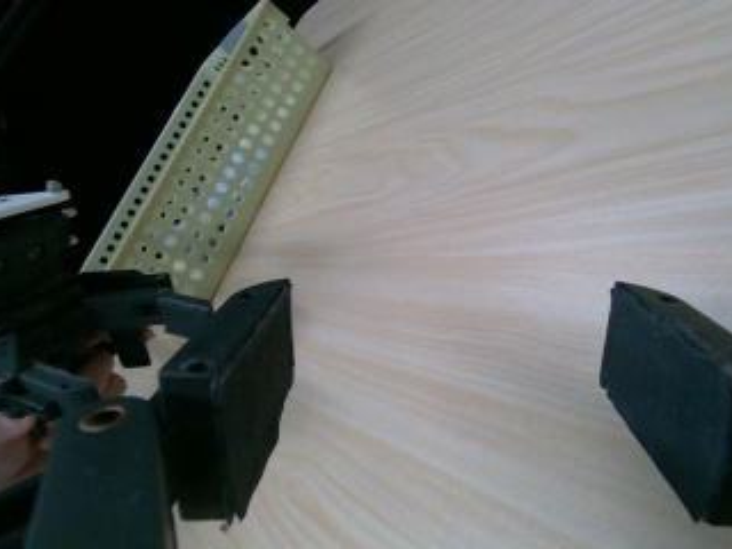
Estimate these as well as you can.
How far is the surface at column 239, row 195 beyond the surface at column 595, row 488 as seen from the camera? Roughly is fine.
32 cm.

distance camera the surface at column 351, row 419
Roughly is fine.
21 cm.

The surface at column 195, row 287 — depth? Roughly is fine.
42 cm.

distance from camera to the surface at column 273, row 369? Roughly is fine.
9 cm.

